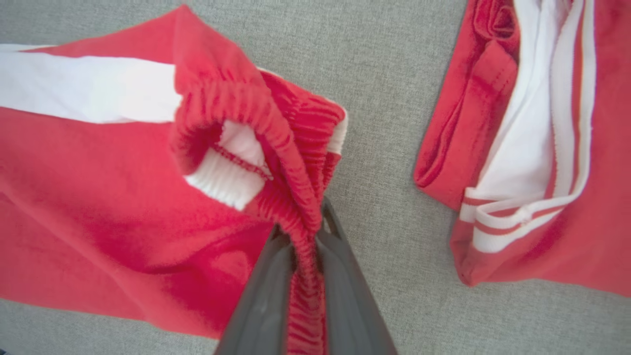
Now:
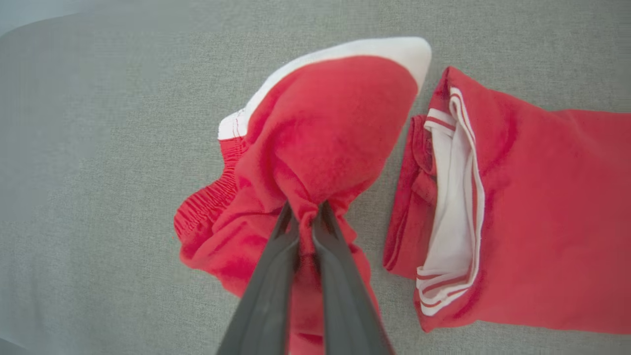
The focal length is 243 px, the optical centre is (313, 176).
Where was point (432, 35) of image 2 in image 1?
out of view
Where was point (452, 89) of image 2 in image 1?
out of view
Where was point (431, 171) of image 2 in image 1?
[510, 38]
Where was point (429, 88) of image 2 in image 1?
out of view
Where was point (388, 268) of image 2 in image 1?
[422, 184]
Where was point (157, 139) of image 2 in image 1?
out of view
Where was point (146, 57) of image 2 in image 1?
out of view
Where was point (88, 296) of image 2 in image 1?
out of view
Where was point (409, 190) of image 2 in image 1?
[466, 76]
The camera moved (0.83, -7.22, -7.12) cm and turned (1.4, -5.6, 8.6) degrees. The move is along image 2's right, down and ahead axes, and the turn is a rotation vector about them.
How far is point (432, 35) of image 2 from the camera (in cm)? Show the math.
In image 1: out of view, so can't triangulate
Estimated depth ≈ 21.4 cm
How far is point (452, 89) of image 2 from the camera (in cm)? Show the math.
In image 1: out of view, so can't triangulate
Estimated depth ≈ 16.3 cm
